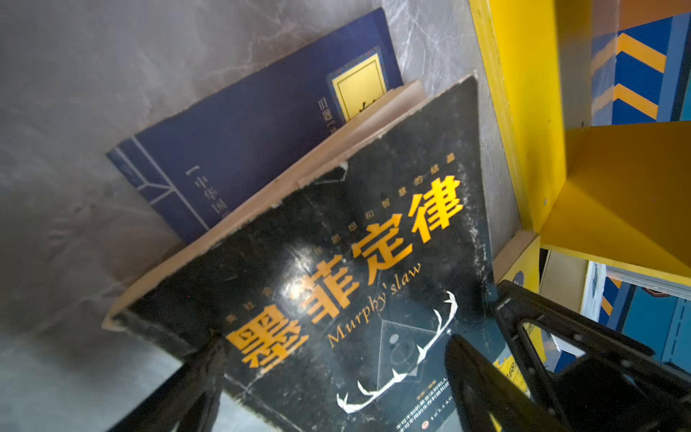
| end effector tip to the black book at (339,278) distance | 2.6 centimetres. |
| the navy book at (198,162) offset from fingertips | 5.2 centimetres left, then 6.2 centimetres up, then 3.1 centimetres forward. |
